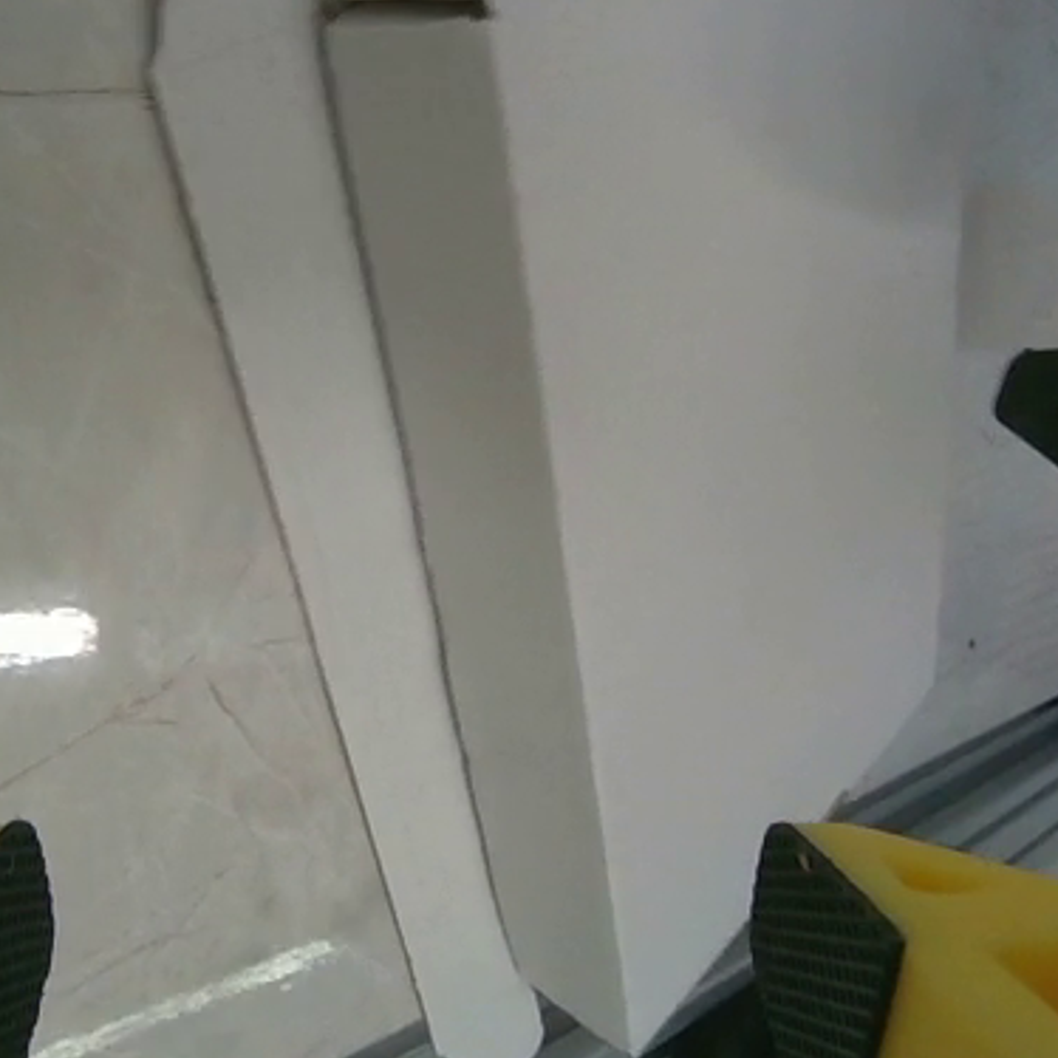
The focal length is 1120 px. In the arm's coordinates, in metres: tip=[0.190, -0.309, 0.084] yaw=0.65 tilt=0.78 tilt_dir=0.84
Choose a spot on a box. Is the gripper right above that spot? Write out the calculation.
Box: at (652, 114)
Where the gripper would land: (28, 632)
Error right in the picture ≈ 0.076 m
Error up in the picture ≈ 0.060 m
Picture right, in the arm's axes = (cos(yaw), sin(yaw)) = (cos(0.65), sin(0.65)) = (0.796, 0.605)
Picture up, in the arm's axes = (-sin(yaw), cos(yaw)) = (-0.605, 0.796)
Move = error right × picture right + error up × picture up = 0.076 × (0.796, 0.605) + 0.060 × (-0.605, 0.796) = (0.024, 0.094) m
Target = tip + move = (0.190, -0.309) + (0.024, 0.094) = (0.214, -0.215) m
Distance to move = √(0.024² + 0.094²) = 0.097 m
Lined up (within 0.02 m)? 0.097 ≥ 0.02, so no
